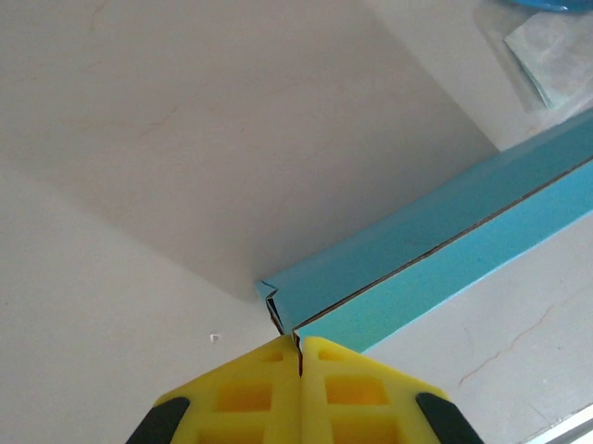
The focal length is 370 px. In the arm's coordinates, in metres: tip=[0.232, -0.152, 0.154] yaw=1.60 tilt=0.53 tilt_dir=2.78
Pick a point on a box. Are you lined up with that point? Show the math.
Box: pixel (367, 286)
Going straight down, the gripper lands at: (255, 285)
Offset right in the image: about 0.020 m
Offset up in the image: about 0.017 m
Image right, in the arm's axes = (cos(yaw), sin(yaw)) = (cos(1.60), sin(1.60)) = (-0.029, 1.000)
Image up, in the arm's axes = (-sin(yaw), cos(yaw)) = (-1.000, -0.029)
Move = offset right * image right + offset up * image up = 0.020 * (-0.029, 1.000) + 0.017 * (-1.000, -0.029) = (-0.018, 0.020) m
New position = tip + move = (0.232, -0.152) + (-0.018, 0.020) = (0.214, -0.132) m
Length of the move = sqrt((-0.018)^2 + 0.020^2) = 0.027 m
Lined up (within 0.02 m)? 0.027 >= 0.02, so no
